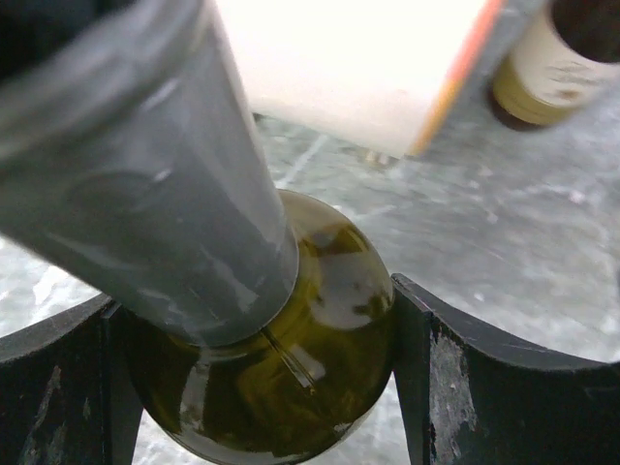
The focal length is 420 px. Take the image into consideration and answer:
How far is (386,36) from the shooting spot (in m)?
0.176

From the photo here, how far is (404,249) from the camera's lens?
1.140 feet

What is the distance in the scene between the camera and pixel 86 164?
0.046 meters

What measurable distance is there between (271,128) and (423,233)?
15.9 centimetres

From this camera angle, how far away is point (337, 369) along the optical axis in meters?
0.104

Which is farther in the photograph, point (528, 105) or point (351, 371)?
point (528, 105)

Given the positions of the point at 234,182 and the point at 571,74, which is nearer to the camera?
the point at 234,182

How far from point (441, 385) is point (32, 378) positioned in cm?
8.4

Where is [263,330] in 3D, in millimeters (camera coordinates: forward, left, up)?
(100, 11, -23)

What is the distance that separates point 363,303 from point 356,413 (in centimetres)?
2.8

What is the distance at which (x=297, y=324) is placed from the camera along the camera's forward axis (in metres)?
0.102

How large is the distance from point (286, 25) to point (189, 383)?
158 millimetres

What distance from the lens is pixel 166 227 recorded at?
0.194 ft

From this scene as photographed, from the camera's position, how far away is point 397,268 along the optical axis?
1.127 feet

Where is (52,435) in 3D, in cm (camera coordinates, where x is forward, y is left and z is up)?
(7.7, 4.9, -3.9)

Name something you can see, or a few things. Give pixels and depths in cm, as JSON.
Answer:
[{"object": "green wine bottle", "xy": [309, 339], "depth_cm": 10.2}]

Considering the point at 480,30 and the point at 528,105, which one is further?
the point at 528,105

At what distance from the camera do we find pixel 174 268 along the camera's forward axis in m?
0.067
